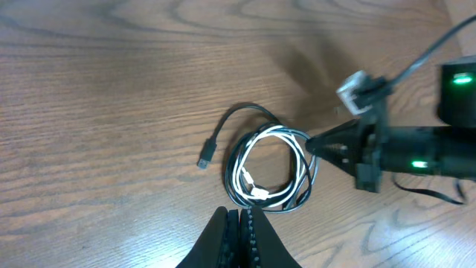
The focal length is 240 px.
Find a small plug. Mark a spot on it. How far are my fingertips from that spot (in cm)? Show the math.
Where the fingertips would meet: pixel (237, 219), depth ≈ 9.5 cm
Small plug: pixel (207, 152), depth ≈ 33.8 cm
Forward = object depth − fingertip depth = 33.8 − 9.5 = 24.3 cm
Right of the fingertips ≈ -4.5 cm
Down from the fingertips ≈ -0.8 cm
Total distance = √(forward² + right² + down²) = √(24.3² + (-4.5)² + (-0.8)²) = 24.7 cm
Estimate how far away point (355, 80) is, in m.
0.269
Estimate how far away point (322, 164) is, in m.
0.421
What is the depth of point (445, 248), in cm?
51.8
